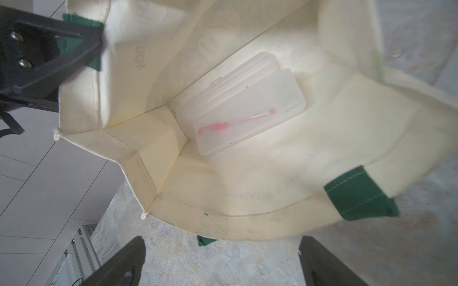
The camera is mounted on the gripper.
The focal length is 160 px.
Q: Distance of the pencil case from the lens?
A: 28.3 cm
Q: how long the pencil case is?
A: 19.3 cm
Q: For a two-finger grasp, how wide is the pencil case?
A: 12.0 cm
